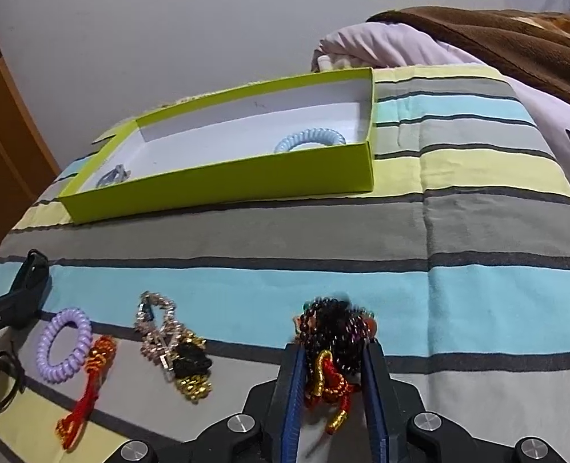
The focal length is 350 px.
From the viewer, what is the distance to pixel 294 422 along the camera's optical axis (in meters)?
0.073

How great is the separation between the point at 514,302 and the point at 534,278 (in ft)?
0.059

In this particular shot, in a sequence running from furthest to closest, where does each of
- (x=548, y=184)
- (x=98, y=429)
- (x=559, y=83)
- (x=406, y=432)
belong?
(x=559, y=83)
(x=548, y=184)
(x=98, y=429)
(x=406, y=432)

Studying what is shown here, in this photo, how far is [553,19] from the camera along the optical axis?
53.8cm

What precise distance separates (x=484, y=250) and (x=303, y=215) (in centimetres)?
10.4

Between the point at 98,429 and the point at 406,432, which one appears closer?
the point at 406,432

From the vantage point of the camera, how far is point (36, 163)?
0.896 m

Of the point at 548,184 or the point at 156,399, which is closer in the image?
the point at 156,399

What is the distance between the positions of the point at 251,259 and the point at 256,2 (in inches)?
48.41

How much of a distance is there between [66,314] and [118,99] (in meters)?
1.218

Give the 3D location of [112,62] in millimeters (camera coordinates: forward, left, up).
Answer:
(1074, 646, 626)

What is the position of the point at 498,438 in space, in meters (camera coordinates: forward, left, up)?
(0.090, -0.073, -0.071)

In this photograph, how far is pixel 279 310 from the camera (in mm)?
163

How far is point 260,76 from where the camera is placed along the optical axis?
1261mm

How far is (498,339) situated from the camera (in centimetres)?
11.7

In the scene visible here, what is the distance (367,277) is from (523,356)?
0.264 feet

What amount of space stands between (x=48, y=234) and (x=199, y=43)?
1065mm

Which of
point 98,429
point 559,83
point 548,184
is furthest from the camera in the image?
point 559,83

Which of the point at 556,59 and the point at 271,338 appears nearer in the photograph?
the point at 271,338

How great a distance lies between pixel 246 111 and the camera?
0.349m

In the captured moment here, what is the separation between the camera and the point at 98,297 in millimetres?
211

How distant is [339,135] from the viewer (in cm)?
25.2

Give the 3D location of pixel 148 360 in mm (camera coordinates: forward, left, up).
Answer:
(162, 72, -63)
